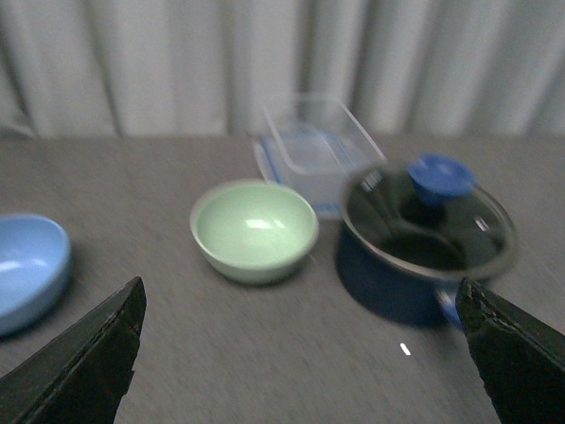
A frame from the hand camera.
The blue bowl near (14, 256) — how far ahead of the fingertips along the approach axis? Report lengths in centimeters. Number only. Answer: 26
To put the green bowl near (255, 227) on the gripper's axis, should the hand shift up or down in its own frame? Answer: down
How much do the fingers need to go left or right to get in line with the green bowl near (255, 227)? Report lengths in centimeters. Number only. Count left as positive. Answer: 2
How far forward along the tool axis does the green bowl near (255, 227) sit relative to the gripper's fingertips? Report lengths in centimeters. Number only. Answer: 32
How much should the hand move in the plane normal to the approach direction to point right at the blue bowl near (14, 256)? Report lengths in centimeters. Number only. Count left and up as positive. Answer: [29, -19]
